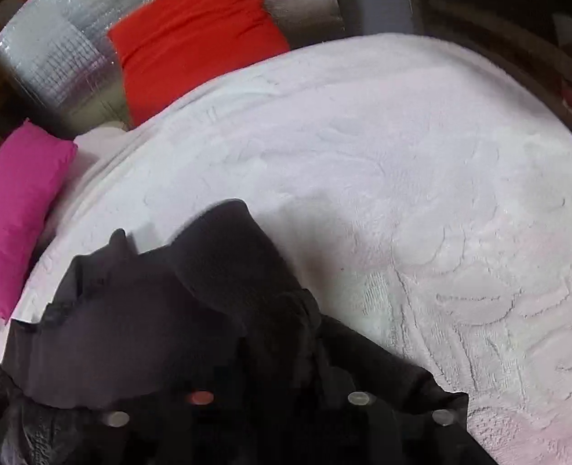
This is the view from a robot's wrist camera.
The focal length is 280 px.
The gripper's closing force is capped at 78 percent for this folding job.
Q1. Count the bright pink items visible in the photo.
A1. There is one bright pink item visible.

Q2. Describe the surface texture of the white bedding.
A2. The white bedding has a quilted, stitched pattern of curving raised lines.

Q3. In this picture, how far from the camera is the spot at (213, 75) in m?
A3. 0.458 m

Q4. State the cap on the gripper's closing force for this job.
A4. The gripper's closing force is capped at 78 percent.

Q5. Which one is more distant from the lens: the spot at (346, 108) or the spot at (265, 215)?
A5. the spot at (346, 108)

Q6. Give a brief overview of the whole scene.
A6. A dark, crumpled piece of fabric lies on a white quilted surface that looks like a bed. Brightly coloured items, one red and one pink, sit near the upper left, and the bottom edge shows some dark shapes with small pale and reddish spots.

Q7. Ranking the black garment at (199, 315) and the spot at (280, 58) by distance from the camera, which comes out farther?
A7. the spot at (280, 58)

